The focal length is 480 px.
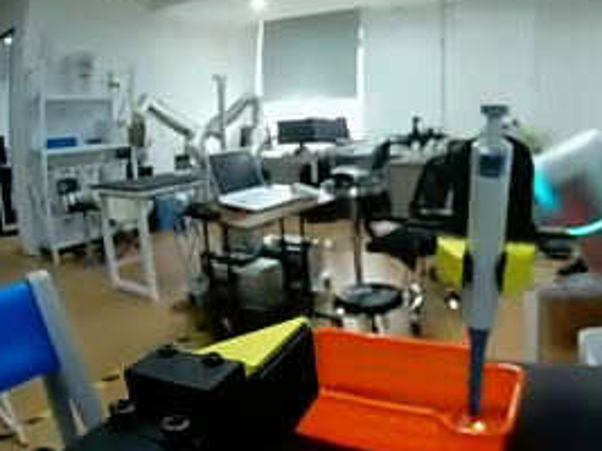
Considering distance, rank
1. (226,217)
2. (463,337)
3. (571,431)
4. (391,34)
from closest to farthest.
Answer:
(571,431), (226,217), (463,337), (391,34)

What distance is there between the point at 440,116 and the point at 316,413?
5085 millimetres

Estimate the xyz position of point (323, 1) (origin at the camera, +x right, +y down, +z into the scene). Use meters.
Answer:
(0.133, -2.524, 5.092)

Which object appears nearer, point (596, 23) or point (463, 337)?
point (463, 337)

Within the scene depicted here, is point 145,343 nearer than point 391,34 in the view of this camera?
Yes

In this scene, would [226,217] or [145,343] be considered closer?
[226,217]

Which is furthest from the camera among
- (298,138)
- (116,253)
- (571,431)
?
(298,138)

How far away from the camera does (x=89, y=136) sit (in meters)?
4.694

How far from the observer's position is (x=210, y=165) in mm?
2358

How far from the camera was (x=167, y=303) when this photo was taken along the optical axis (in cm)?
317.4

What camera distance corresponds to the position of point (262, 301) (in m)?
2.807

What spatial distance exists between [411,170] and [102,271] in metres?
2.839

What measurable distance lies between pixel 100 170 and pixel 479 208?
4.959 meters

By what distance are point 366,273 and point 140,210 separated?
165.7cm

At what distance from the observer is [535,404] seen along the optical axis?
0.551m

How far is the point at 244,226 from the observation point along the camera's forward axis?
2029 mm

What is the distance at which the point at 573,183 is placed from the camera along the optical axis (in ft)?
1.508

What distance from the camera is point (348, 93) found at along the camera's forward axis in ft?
18.834

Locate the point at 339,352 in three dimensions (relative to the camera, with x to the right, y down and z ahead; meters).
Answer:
(0.046, 0.181, 0.671)

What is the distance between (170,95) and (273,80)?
5.060 ft

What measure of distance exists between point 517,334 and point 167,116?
2.348 m

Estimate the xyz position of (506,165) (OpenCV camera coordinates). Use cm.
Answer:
(12.0, -3.5, 26.2)

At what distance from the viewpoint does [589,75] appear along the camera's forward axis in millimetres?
4142
